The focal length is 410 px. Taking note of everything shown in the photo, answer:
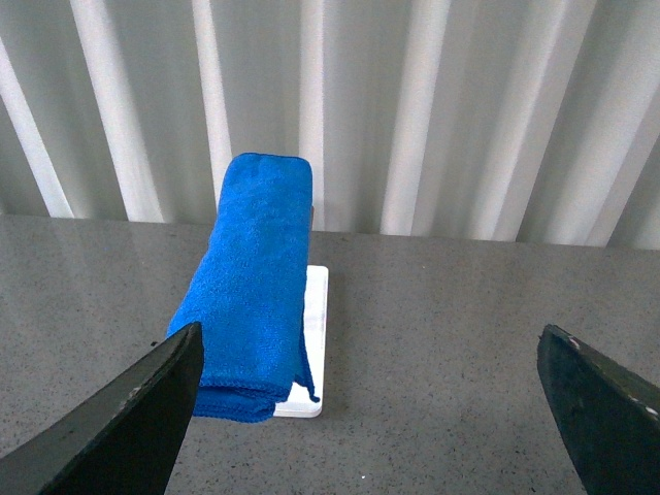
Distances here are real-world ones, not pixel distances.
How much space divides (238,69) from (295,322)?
0.42 meters

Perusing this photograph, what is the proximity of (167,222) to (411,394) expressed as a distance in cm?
50.9

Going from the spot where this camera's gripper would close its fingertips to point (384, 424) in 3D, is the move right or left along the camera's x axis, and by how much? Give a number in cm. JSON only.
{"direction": "right", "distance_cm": 4.4}

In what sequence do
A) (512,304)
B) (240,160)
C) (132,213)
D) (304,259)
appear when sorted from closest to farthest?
1. (304,259)
2. (240,160)
3. (512,304)
4. (132,213)

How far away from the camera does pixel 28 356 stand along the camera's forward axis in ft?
1.46

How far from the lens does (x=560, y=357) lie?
0.300ft

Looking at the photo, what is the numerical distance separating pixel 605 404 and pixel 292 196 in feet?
1.30

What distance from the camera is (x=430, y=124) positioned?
605mm

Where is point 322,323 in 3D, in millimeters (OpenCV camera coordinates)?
(-9, 85, 507)

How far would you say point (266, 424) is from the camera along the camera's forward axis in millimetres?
389

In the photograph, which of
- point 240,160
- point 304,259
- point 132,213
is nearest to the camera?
point 304,259

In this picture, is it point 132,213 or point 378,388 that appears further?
point 132,213

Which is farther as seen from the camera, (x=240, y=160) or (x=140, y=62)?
(x=140, y=62)

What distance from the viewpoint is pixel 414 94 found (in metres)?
0.58

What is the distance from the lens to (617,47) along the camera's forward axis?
55.9cm

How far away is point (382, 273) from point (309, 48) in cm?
33.0

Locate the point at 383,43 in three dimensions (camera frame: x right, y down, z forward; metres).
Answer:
(0.075, -0.293, 0.570)

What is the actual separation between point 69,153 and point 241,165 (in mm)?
355

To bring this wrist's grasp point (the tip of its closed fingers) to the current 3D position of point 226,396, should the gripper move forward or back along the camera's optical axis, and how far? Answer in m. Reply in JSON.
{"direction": "forward", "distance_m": 0.164}

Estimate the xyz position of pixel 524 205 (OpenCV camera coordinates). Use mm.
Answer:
(330, -82, 693)

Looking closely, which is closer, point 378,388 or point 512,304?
point 378,388

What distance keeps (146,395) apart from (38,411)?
41.7 cm

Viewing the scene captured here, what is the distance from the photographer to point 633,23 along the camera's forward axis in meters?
0.54

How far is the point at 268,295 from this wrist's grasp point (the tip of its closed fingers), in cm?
23.1

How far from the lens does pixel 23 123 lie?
605 mm

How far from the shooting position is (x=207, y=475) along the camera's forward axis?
343 millimetres

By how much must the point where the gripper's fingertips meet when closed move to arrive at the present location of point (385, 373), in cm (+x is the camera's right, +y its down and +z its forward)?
(5.2, 11.0, 34.8)
